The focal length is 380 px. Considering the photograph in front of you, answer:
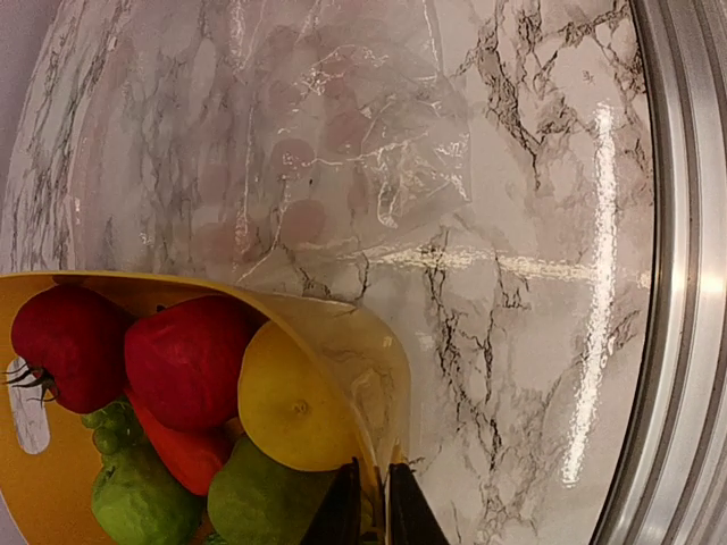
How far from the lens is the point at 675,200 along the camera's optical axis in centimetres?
15.3

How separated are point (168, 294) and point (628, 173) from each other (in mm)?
257

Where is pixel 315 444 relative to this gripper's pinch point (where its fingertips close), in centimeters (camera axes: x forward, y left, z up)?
(3.9, 2.1, -0.8)

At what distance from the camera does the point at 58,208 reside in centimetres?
30.3

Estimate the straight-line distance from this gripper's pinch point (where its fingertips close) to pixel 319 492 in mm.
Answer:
77

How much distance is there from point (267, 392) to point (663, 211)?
20.6cm

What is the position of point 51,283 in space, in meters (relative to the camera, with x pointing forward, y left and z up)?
(0.180, 0.196, -0.002)

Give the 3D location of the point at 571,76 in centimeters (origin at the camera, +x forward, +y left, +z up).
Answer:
(16.9, -10.9, 11.0)

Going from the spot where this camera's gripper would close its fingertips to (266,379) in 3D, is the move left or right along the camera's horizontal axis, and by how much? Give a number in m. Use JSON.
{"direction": "left", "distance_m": 0.040}

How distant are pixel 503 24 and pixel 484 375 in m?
0.197

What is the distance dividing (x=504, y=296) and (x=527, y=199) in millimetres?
50

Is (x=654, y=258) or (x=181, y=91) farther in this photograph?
(x=181, y=91)

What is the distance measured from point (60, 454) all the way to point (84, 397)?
0.427ft

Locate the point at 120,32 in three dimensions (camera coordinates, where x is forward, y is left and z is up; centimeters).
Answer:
(28.2, 25.9, 25.7)

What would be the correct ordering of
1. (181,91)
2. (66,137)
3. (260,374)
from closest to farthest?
1. (260,374)
2. (181,91)
3. (66,137)

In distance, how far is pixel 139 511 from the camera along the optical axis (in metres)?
0.174

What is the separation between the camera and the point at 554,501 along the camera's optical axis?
0.563ft

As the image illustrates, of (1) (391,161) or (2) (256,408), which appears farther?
(1) (391,161)

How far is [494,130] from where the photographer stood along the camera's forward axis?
0.182 metres

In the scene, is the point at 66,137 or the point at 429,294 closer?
the point at 429,294

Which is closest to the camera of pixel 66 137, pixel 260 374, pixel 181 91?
pixel 260 374

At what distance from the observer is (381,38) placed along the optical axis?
200mm

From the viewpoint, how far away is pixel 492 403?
7.23 inches

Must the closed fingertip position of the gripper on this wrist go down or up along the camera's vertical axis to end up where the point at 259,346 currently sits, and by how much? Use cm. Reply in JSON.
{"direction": "up", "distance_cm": 2.8}

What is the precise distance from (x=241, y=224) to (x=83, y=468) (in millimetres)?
246

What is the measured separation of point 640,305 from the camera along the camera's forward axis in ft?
0.527

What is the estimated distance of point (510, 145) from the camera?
0.591 feet
